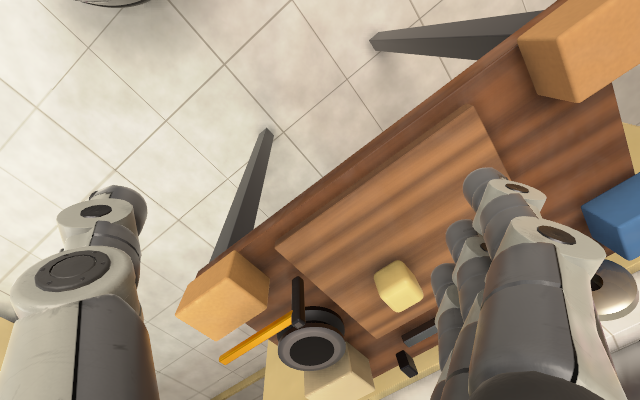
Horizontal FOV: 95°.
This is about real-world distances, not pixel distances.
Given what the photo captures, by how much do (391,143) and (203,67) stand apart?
0.960 meters

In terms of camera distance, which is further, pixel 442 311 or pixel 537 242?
pixel 442 311

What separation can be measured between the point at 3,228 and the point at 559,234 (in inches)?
75.21

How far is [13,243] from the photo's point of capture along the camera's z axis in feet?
4.402

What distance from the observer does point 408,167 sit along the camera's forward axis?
359 mm

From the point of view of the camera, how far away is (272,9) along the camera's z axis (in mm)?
1000

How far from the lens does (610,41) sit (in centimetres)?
26.9

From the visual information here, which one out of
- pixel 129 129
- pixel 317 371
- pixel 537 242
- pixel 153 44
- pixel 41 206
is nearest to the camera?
pixel 537 242

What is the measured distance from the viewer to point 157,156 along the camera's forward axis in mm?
1205

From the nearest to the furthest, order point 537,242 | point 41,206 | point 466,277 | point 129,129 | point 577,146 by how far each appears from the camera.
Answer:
point 537,242, point 466,277, point 577,146, point 129,129, point 41,206

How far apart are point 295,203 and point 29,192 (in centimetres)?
144.3

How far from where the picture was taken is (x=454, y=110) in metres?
0.349

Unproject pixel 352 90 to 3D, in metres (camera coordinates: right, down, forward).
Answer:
(0.126, -0.424, 1.142)

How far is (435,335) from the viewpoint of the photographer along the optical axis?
1.779ft

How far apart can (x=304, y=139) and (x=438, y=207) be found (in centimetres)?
89.6

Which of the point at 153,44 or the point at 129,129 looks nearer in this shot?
the point at 153,44

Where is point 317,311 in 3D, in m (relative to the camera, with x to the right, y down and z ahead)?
(-0.004, 0.180, 0.476)

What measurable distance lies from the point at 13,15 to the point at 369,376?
1474mm

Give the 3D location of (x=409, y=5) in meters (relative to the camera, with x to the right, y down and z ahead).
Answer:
(0.311, -0.676, 1.025)

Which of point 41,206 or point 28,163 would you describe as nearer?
point 28,163

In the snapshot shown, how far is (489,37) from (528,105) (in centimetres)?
12.5

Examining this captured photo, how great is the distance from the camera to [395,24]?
1048 mm

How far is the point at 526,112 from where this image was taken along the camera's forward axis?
14.05 inches
